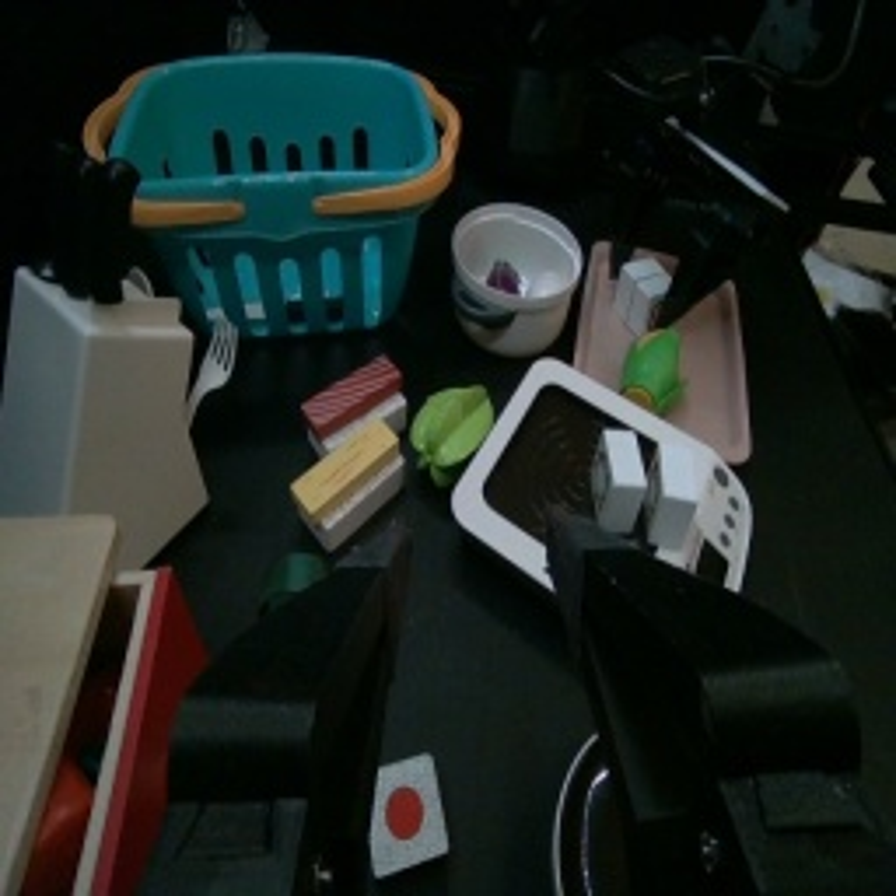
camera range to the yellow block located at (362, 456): 36.8 centimetres.
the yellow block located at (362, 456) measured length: 7.3 centimetres.
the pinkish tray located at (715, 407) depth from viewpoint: 45.6 centimetres.
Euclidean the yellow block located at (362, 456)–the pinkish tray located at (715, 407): 29.5 centimetres.
